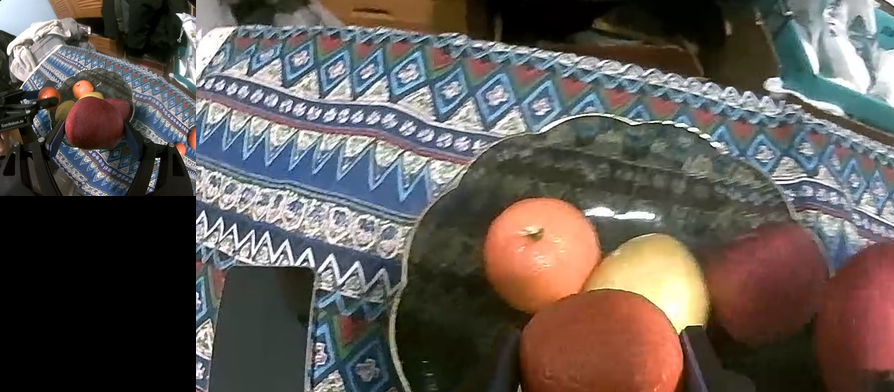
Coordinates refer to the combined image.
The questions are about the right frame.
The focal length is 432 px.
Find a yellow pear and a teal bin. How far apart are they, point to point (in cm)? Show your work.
Yellow pear: pixel (655, 275), depth ≈ 20.4 cm
Teal bin: pixel (866, 67), depth ≈ 51.2 cm
Gap across the image ≈ 44.8 cm
Depth gap = 51.2 - 20.4 = 30.8 cm
Distance = √(gap across the image² + depth gap²) = √(44.8² + 30.8²) = 54.4 cm
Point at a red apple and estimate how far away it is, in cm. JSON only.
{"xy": [763, 282], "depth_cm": 19.9}
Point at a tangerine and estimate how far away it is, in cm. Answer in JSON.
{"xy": [540, 254], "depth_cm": 21.4}
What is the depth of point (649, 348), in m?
0.100
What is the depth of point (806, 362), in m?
0.216
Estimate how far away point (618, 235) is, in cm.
27.5
